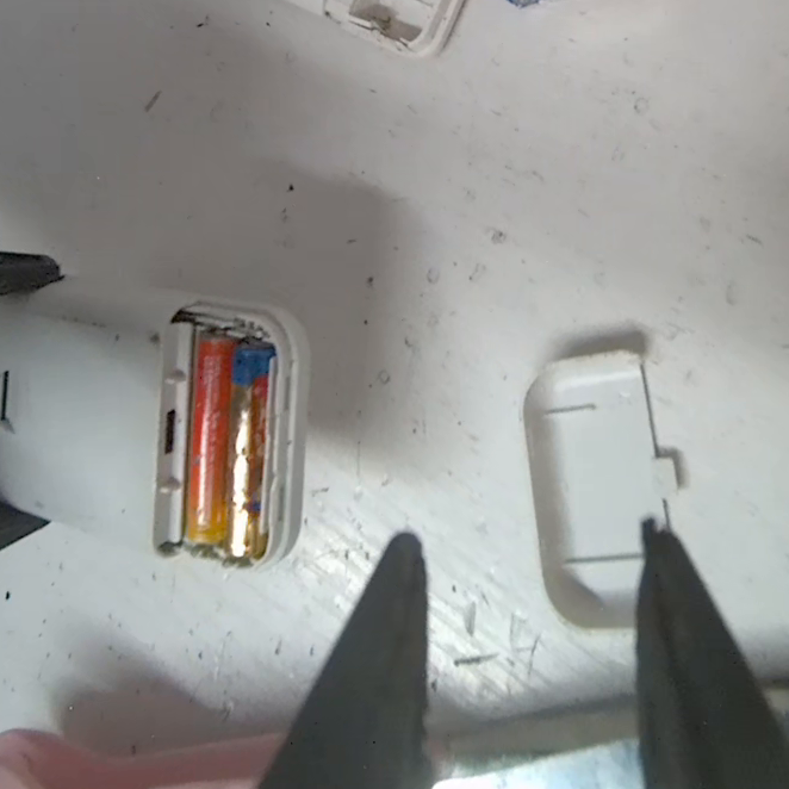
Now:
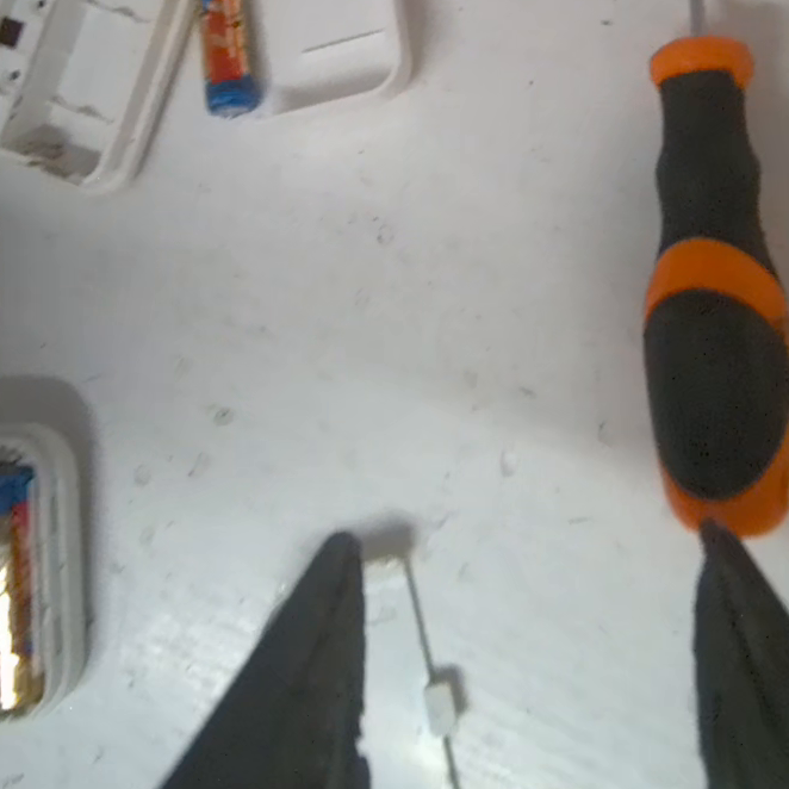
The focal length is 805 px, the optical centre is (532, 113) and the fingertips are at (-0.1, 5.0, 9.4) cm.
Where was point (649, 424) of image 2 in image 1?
out of view
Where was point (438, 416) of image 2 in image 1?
[675, 252]
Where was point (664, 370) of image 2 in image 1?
out of view
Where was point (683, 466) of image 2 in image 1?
out of view
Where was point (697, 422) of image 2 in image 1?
out of view
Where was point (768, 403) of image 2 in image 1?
out of view
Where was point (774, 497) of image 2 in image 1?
out of view
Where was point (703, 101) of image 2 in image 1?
out of view
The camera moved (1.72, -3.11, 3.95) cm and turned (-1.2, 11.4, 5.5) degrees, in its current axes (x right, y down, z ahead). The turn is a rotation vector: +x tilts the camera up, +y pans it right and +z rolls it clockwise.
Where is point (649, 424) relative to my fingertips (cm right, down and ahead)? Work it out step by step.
Same point in image 1: out of view, so can't triangulate
Estimated depth ≈ 15.4 cm
Right of the camera ≈ 2.2 cm
Down from the camera ≈ 5.6 cm
From the fingertips = (right, down, depth) − fingertips = (2.2, 5.6, 15.4) − (-0.1, 5.0, 9.4) = (2.3, 0.6, 6.0) cm
Would closing now pinch that exact spot? no
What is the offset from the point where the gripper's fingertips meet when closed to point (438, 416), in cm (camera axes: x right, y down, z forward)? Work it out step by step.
Same point in image 1: (675, 252)
Lens distortion: small
With the camera's turn undone = (675, 252) rotated by (1.2, -11.4, -5.5) degrees = (525, 226)
Shift in y = 226 − 416 = -190 px
Pixels from centre = 226 − 113 = 113 px
Depth = (focal length × move down − pixels from centre × move ahead) ÷ shift = (805 × (-3.11) − 113 × 3.95) ÷ (-190) = (-2503.55 − 446.35) ÷ (-190) = -2949.9 ÷ (-190) = 15.5 cm
Right of the camera ≈ -1.8 cm
Down from the camera ≈ 5.5 cm
From the fingertips = (right, down, depth) − fingertips = (-1.8, 5.5, 15.5) − (-0.1, 5.0, 9.4) = (-1.7, 0.5, 6.1) cm
Would closing now pinch that exact spot? no
